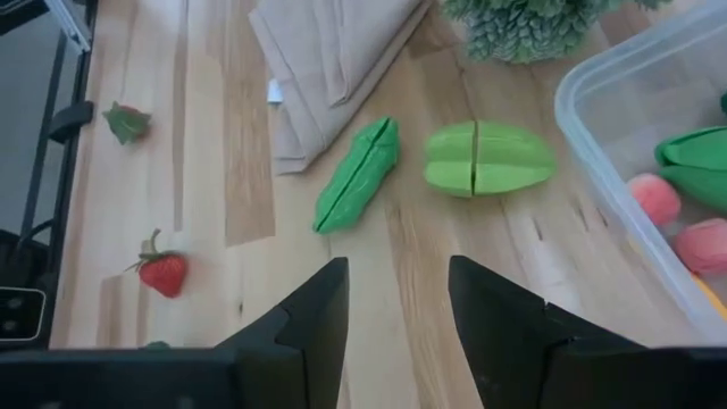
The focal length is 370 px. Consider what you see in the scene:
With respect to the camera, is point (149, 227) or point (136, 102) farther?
point (136, 102)

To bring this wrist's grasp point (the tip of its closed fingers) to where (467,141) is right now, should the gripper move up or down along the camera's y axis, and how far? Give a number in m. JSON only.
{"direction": "up", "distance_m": 0.056}

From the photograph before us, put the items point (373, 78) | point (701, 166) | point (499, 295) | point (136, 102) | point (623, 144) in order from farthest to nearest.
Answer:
point (136, 102)
point (373, 78)
point (623, 144)
point (701, 166)
point (499, 295)

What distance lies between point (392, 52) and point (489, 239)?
165mm

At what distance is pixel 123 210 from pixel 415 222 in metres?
0.278

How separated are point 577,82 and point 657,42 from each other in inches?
1.63

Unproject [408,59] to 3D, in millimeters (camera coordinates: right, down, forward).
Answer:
(35, -119, 297)

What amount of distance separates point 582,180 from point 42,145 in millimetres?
541

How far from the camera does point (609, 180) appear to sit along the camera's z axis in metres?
0.163

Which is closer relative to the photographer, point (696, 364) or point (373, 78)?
point (696, 364)

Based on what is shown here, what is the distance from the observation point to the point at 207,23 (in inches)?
15.35

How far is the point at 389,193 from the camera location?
0.267 metres

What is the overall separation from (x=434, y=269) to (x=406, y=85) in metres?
0.146

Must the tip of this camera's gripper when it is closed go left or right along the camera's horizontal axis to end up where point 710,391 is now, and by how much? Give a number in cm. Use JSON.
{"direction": "right", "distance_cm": 2.3}

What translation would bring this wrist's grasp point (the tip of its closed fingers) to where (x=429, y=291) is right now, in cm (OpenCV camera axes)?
(3.2, 3.6, 12.9)

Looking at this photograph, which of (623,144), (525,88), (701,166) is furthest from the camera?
(525,88)

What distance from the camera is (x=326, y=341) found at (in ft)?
0.236

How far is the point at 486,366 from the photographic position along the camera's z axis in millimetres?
81

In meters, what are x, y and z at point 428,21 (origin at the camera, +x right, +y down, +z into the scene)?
(0.053, -0.153, 0.302)

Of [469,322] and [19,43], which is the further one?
[19,43]

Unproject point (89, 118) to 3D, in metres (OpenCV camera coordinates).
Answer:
(-0.302, -0.096, 0.400)

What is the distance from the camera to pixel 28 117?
1.455 ft

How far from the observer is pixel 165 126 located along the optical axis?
0.362 metres

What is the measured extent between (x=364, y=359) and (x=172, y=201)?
0.725 feet

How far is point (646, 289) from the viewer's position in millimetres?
202

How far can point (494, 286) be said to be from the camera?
0.269 ft

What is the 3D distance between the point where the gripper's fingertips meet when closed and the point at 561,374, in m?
0.058
